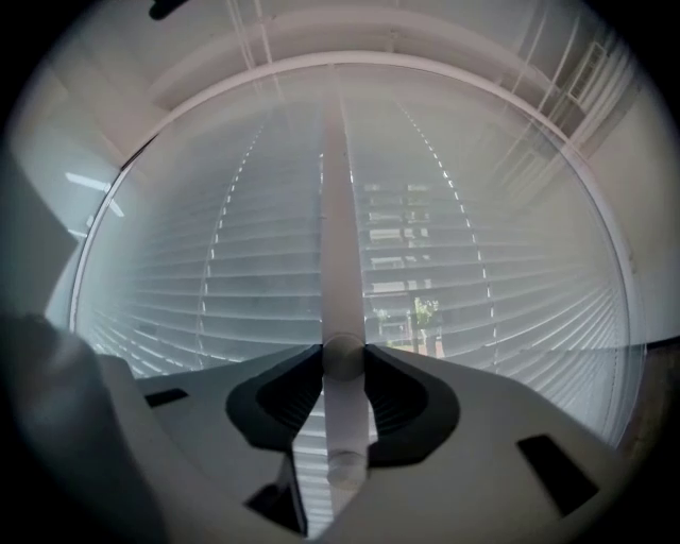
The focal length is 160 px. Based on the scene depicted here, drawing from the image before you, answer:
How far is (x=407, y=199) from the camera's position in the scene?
0.619 ft

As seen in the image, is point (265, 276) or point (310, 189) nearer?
point (265, 276)

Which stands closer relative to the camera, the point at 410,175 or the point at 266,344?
the point at 266,344

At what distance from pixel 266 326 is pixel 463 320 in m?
0.204

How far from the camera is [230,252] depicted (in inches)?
6.98

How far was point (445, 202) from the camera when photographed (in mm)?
187

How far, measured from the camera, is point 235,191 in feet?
0.690

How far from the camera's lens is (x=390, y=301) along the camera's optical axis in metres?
0.151

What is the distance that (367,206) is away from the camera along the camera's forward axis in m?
0.185

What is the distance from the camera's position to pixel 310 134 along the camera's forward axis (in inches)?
9.59

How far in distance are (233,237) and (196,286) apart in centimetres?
8.2

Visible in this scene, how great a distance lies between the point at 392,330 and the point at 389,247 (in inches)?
3.40

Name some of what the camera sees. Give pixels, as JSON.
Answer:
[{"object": "wand", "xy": [342, 266]}]

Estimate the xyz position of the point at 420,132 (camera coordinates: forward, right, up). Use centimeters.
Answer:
(24.3, 15.8, 27.4)

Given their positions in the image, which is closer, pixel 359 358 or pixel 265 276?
pixel 359 358

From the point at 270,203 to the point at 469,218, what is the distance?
10.57 inches

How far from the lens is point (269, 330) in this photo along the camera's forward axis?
0.483 ft

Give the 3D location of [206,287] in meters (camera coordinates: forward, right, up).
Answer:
(0.165, -0.167, -0.023)
